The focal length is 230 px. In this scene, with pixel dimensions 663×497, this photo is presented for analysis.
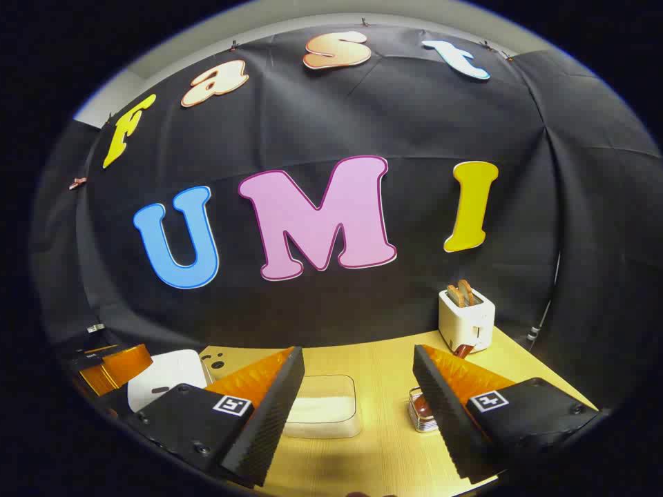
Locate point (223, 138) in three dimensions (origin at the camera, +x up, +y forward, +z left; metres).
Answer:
(0.308, 0.443, 0.273)

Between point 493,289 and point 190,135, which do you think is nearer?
point 190,135

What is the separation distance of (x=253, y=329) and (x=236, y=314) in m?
0.08

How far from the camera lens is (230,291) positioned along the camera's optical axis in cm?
57.9

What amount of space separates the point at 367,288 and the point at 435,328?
328 mm

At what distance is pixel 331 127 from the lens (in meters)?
0.46

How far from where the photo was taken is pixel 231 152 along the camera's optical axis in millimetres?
456

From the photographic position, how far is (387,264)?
572mm

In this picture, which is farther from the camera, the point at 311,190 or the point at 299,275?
the point at 299,275

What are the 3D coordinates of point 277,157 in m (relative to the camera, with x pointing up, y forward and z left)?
(0.237, 0.468, 0.128)

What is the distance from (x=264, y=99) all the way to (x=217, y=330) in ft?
2.62

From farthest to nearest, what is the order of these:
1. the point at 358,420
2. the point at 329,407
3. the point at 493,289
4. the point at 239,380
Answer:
the point at 493,289 > the point at 329,407 > the point at 358,420 > the point at 239,380

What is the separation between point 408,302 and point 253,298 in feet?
1.48

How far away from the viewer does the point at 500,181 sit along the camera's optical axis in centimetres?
50.1

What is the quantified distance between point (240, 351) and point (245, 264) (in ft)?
1.40

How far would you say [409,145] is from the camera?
0.47 m

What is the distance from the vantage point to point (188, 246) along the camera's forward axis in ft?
1.70

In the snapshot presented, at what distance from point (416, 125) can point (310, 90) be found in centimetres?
28.7

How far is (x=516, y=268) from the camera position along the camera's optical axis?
0.56m

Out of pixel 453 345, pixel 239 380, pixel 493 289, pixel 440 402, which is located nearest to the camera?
pixel 440 402

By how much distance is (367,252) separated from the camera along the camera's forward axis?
0.55 m

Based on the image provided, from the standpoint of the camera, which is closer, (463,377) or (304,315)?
(463,377)

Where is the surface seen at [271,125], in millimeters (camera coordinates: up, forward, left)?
(332, 445, 148)
